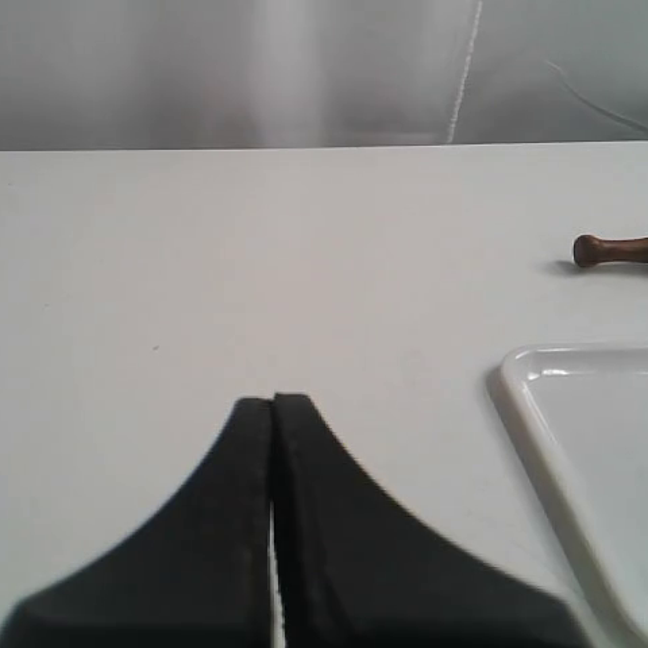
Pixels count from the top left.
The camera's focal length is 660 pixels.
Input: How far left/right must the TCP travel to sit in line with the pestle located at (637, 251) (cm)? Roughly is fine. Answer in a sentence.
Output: The lateral shift required before the jaws line up with the pestle located at (637, 251) is 26 cm to the right.
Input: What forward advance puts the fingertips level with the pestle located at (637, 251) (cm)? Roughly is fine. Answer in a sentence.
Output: Along the tool axis, the pestle located at (637, 251) sits beyond the tool tip by 34 cm.
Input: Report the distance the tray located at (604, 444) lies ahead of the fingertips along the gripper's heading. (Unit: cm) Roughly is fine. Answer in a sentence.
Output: To be level with the tray located at (604, 444), the gripper must still advance 19 cm.
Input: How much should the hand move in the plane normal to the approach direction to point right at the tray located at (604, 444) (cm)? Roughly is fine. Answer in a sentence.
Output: It's 17 cm to the right and 12 cm down in the gripper's frame.
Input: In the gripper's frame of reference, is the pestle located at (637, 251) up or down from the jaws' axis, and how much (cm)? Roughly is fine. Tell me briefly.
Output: Move 6 cm down.
